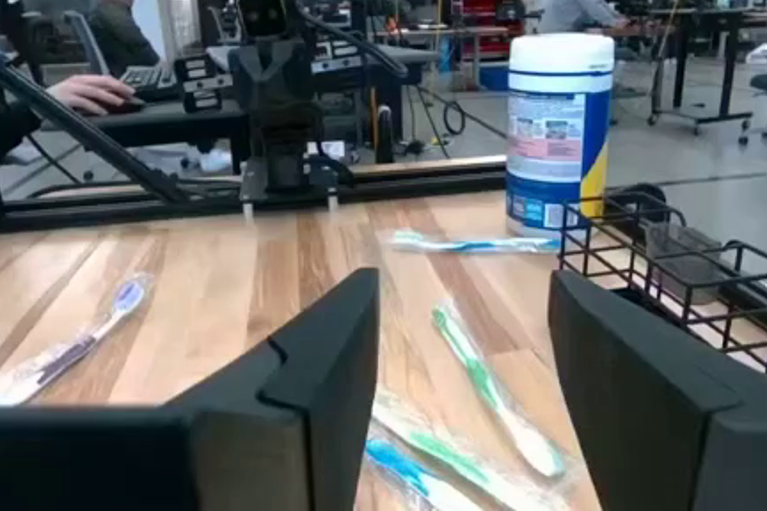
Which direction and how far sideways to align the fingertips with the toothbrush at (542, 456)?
6.4 centimetres right
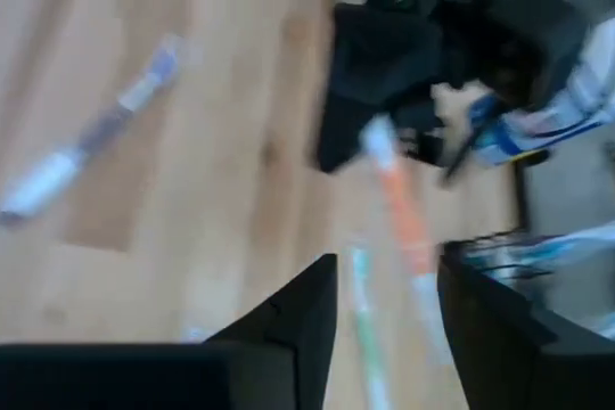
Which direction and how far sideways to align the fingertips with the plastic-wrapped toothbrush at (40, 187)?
23.2 centimetres left
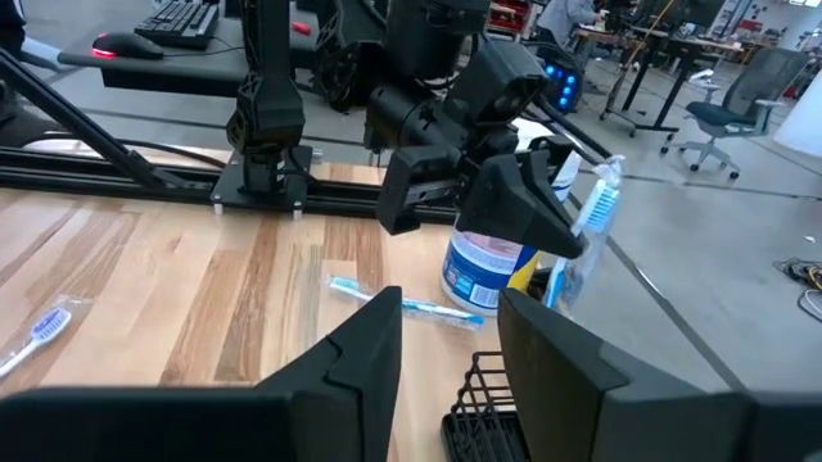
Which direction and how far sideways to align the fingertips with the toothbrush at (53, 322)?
33.3 centimetres left
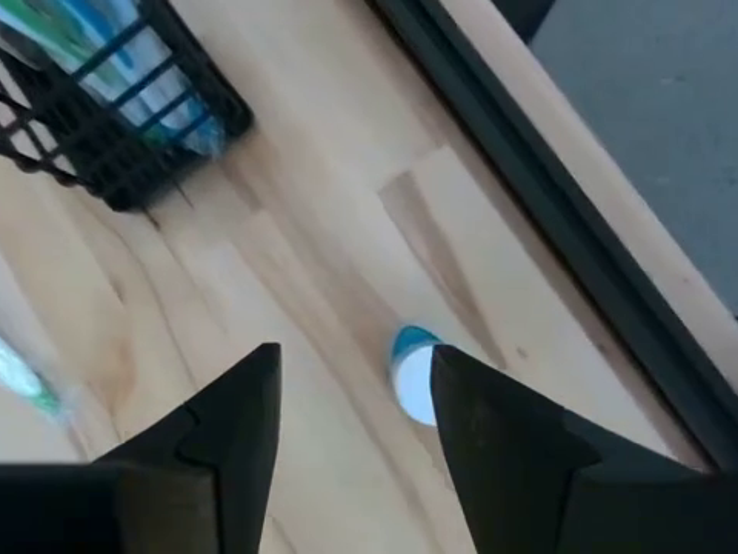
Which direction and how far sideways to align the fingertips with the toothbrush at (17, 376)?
16.2 centimetres left
